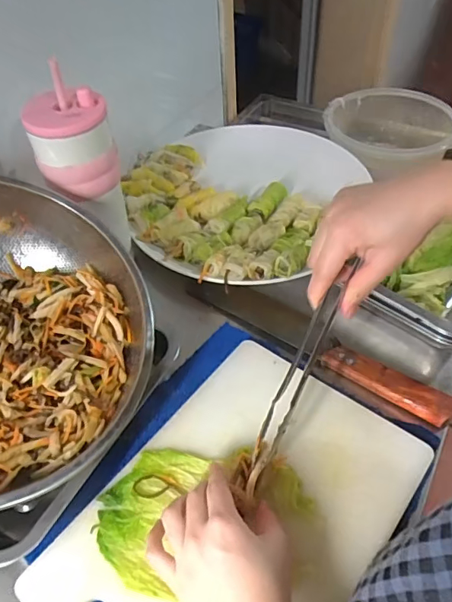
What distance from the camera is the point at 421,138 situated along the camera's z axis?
898 mm

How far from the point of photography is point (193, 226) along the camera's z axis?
62.6 cm

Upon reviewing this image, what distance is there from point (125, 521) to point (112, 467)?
57 mm

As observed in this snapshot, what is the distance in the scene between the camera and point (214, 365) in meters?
0.524

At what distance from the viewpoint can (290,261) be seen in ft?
1.817

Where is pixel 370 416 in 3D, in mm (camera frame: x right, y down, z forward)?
(139, 111, 463)

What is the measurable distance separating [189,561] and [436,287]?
368mm

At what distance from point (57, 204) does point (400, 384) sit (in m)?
0.390

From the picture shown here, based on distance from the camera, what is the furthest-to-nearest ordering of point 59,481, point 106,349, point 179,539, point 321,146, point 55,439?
point 321,146 → point 106,349 → point 55,439 → point 59,481 → point 179,539

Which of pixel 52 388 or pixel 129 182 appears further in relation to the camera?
pixel 129 182

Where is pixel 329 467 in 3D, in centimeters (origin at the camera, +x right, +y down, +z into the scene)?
(9.3, 15.1, 43.5)

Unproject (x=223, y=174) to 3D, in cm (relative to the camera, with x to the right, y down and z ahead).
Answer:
(-0.4, -19.6, 74.2)

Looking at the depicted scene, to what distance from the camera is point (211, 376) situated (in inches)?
19.64

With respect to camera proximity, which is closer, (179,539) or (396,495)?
(179,539)

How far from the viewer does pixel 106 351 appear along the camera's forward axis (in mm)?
475

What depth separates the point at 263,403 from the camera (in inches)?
18.98

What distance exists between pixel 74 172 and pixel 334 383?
0.348 m

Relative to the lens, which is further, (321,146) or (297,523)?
(321,146)

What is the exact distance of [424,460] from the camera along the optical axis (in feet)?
1.412

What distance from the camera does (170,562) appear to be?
35.0 cm

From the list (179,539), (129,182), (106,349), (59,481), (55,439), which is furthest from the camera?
(129,182)

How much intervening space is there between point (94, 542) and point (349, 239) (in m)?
0.322

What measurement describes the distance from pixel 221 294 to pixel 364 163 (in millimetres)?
344
